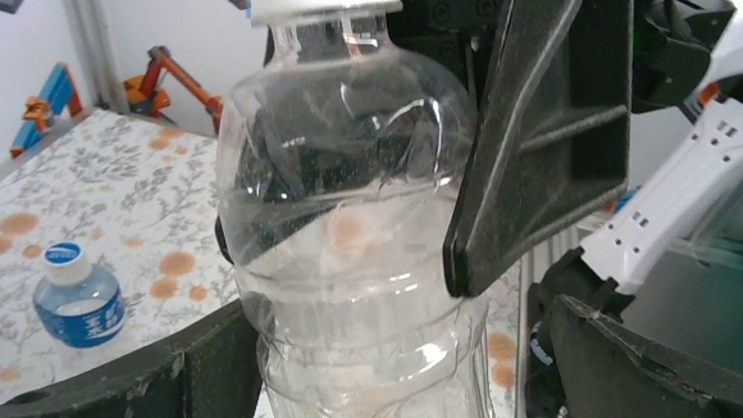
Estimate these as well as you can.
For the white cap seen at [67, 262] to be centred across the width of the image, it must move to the right.
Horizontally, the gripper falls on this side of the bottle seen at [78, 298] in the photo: right
